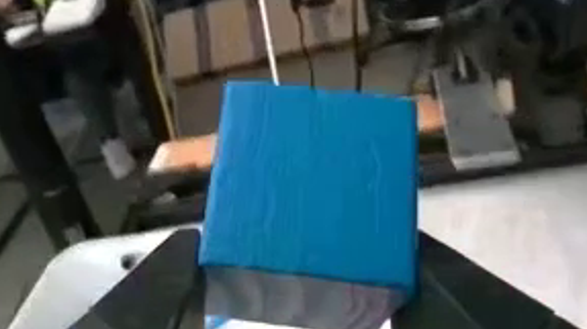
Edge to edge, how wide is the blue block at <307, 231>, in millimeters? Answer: 30 millimeters
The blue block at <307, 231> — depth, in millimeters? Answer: 94 millimeters
